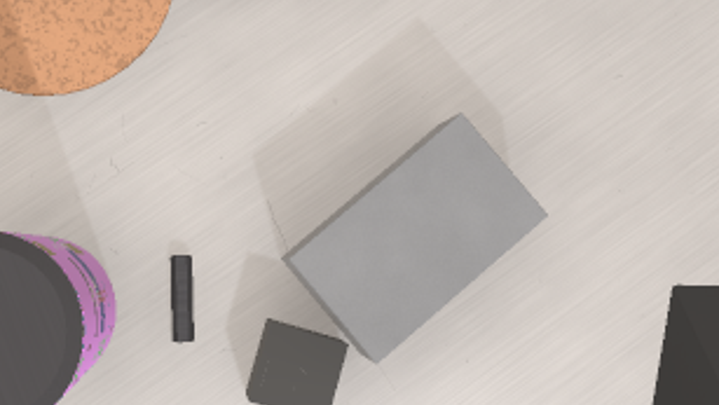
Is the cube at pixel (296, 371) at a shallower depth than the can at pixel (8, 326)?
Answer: Nope
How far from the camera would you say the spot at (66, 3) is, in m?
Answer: 0.448 m
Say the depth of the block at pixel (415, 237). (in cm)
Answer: 42.2 cm
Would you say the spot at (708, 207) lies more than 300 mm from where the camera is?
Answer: Yep
